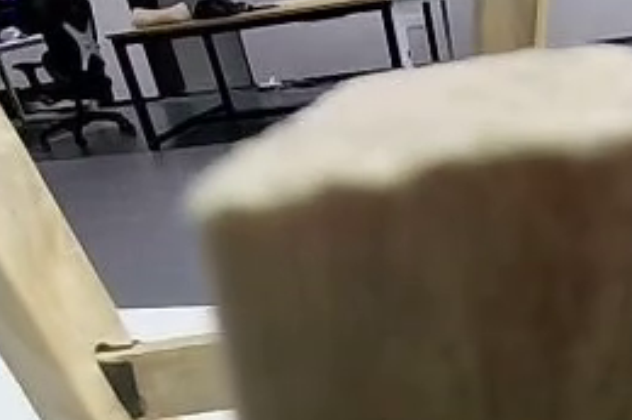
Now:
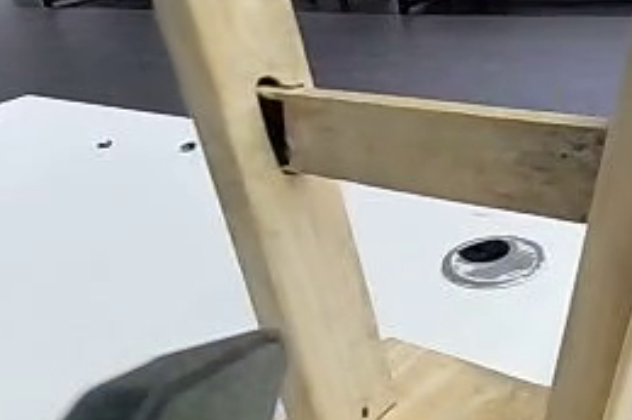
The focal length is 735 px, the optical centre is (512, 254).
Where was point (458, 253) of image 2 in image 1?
hidden
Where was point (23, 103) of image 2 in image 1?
out of view
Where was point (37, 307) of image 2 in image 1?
out of view
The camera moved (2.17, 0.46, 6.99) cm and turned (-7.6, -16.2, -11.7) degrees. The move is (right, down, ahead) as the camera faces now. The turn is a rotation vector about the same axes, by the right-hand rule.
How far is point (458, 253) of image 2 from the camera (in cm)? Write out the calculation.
Match in image 1: hidden, so can't triangulate
Depth by eye ≈ 41.0 cm
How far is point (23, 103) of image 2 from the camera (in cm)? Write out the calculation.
Match in image 1: out of view, so can't triangulate
Depth by eye ≈ 74.2 cm
